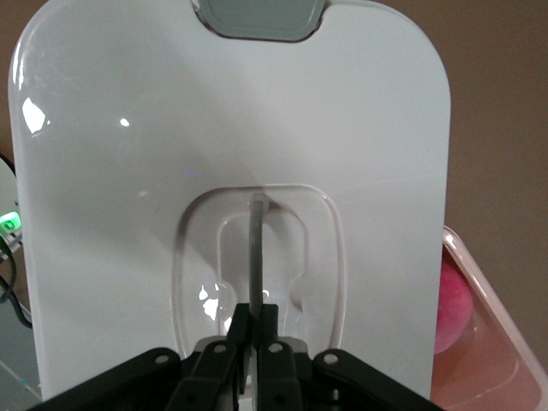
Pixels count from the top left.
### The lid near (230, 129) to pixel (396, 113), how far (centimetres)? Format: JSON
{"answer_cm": 9.2}

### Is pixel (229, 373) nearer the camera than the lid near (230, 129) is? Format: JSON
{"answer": true}

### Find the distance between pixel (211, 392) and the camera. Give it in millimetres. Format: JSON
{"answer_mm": 88}

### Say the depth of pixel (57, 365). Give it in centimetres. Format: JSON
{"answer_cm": 17.4}

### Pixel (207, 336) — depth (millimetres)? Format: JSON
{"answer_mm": 189}

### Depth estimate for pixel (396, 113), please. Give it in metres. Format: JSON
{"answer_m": 0.184}

